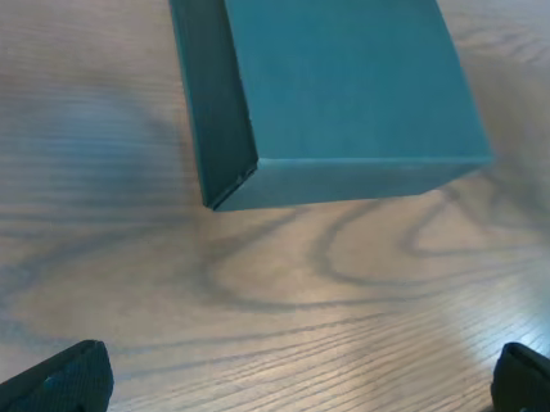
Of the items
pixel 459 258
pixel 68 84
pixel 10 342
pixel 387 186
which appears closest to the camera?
pixel 10 342

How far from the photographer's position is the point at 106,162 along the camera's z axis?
0.859ft

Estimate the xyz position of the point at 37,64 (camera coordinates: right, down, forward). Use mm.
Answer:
(-143, -85, 261)

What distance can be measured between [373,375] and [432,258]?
0.125 meters

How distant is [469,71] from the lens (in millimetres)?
498

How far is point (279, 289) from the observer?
0.291m

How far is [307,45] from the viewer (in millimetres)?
254

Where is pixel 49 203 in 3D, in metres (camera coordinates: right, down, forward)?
(-0.126, -0.001, 0.241)

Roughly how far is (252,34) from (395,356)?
254 mm

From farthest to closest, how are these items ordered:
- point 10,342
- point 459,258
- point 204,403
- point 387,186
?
point 459,258
point 387,186
point 204,403
point 10,342

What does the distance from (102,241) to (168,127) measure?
0.089 m

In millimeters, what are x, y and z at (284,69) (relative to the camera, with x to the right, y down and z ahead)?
(6, -77, 240)

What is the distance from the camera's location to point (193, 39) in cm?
28.6

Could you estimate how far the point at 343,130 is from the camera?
0.246 m

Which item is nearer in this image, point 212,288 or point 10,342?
point 10,342

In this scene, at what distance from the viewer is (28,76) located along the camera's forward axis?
0.841ft

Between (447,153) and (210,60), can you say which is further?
(447,153)

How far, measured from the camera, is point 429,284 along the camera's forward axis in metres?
0.360

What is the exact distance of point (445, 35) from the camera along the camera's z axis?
332 mm

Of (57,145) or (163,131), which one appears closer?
(57,145)

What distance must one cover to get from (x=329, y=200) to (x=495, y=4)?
1.537ft

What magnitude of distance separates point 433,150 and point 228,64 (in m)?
0.147

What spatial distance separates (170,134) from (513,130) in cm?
43.2
